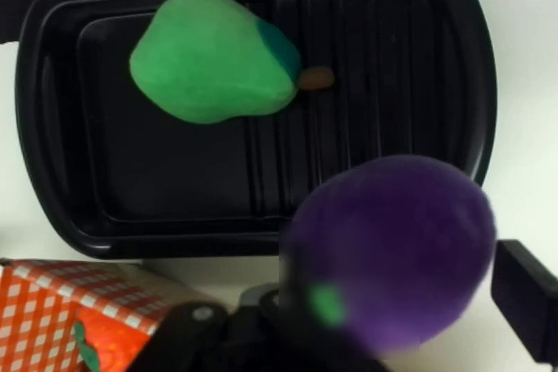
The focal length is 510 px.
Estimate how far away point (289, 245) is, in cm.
15.6
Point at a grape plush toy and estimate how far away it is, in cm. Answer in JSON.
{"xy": [408, 229], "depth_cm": 14.1}
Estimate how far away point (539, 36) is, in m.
0.261
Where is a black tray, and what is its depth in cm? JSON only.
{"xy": [173, 180], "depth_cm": 30.0}
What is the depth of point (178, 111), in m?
0.251
